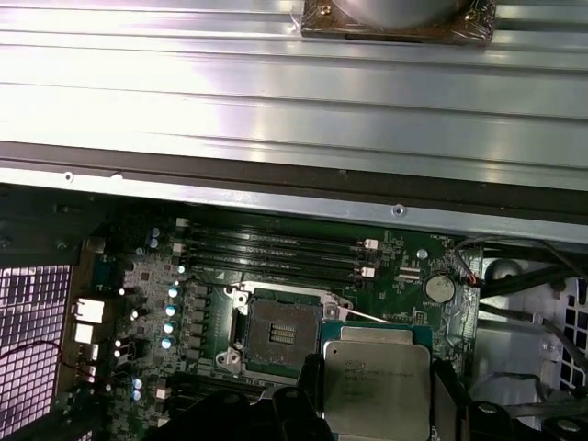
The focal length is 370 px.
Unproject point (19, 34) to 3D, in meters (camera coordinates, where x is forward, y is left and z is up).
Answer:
(0.358, 0.270, 0.191)

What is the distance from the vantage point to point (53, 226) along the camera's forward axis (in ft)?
0.736

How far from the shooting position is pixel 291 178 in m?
0.137

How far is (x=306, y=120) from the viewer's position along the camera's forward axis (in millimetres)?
302

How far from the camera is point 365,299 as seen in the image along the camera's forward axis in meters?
0.272

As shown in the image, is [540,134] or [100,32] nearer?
[540,134]

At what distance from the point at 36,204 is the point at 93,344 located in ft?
0.444

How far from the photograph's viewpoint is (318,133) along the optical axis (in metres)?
0.299

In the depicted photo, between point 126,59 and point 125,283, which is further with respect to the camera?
point 126,59

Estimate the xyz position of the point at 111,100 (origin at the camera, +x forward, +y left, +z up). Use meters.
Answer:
(0.335, 0.168, 0.118)

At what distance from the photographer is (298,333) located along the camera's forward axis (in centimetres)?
27.6

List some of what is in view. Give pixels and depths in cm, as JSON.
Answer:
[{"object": "cpu", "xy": [377, 390], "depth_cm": 14.1}]

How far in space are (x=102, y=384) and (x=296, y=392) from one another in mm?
252

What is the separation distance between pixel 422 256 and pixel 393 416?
0.488 ft

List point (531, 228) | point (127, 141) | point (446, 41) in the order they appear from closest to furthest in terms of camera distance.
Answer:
1. point (531, 228)
2. point (446, 41)
3. point (127, 141)

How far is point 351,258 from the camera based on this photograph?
0.272 m

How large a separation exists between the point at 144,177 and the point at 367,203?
90mm

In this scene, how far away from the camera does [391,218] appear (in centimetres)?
13.2
